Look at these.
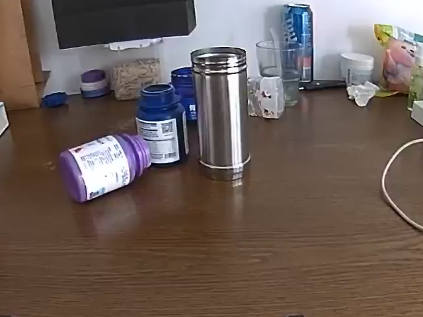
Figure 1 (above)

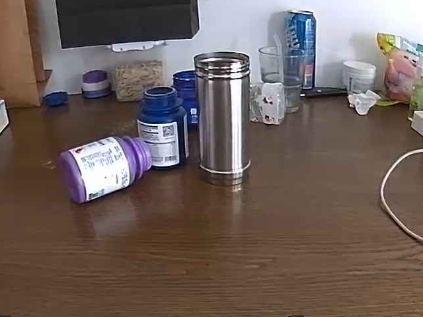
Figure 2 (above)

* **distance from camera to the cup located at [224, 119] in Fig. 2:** 44.2 centimeters.
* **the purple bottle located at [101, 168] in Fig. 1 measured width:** 6.3 centimeters.
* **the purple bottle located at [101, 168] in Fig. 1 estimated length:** 10.6 centimeters.
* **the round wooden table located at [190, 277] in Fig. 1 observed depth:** 35.0 centimeters.
